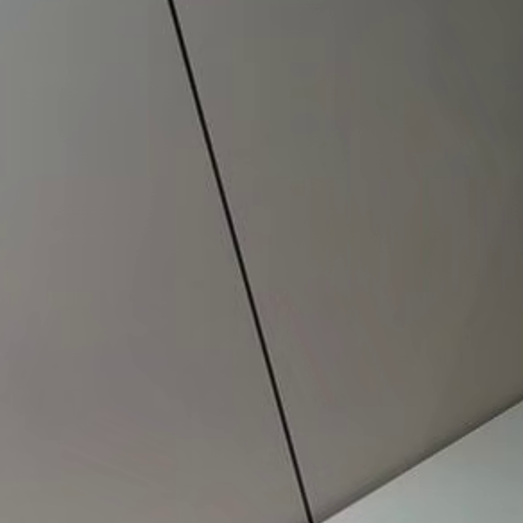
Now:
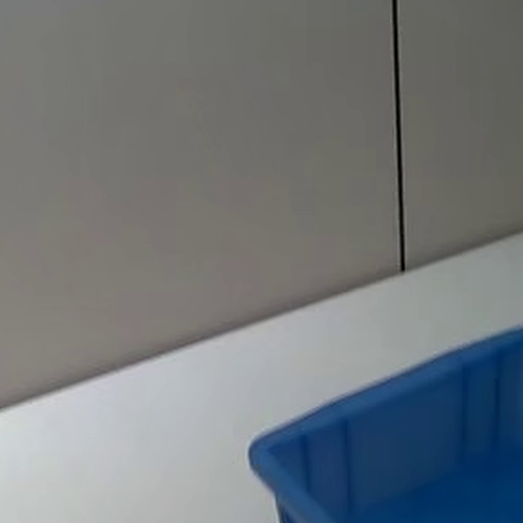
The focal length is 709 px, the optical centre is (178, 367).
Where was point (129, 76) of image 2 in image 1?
[5, 401]
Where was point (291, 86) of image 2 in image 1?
[166, 380]
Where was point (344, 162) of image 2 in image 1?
[232, 436]
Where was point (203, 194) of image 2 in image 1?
[96, 496]
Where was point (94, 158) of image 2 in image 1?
out of view
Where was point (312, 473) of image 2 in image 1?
out of view
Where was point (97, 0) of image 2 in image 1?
out of view
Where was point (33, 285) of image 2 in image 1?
out of view
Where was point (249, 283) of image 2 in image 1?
out of view
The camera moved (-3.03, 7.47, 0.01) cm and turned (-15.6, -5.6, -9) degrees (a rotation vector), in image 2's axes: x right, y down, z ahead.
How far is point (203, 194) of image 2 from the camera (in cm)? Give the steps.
Same point in image 1: (96, 496)
Lens distortion: small
Corrected for the turn = (96, 496) rotated by (15.6, 5.6, 9) degrees = (163, 293)
Parallax in y = 293 - 194 = 99 px
Pixels from centre = 293 - 367 = -74 px
Depth = (focal length * move down - pixels from centre * move ahead) / parallax = (709 * 7.47 - (-74) * 0.01) / 99 = (5296.23 - (-0.74)) / 99 = 5296.97 / 99 = 53.5 cm
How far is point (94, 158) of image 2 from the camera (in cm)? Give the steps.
Same point in image 1: out of view, so can't triangulate
Estimated depth: about 49.0 cm
